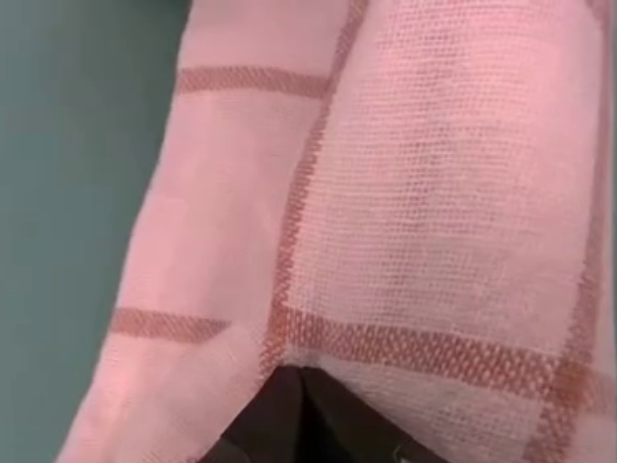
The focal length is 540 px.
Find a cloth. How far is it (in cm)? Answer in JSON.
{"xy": [374, 229], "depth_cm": 10.3}
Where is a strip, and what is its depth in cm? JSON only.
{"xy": [201, 80], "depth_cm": 12.0}
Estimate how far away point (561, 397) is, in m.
0.093
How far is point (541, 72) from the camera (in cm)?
10.1
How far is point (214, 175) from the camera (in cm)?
11.8
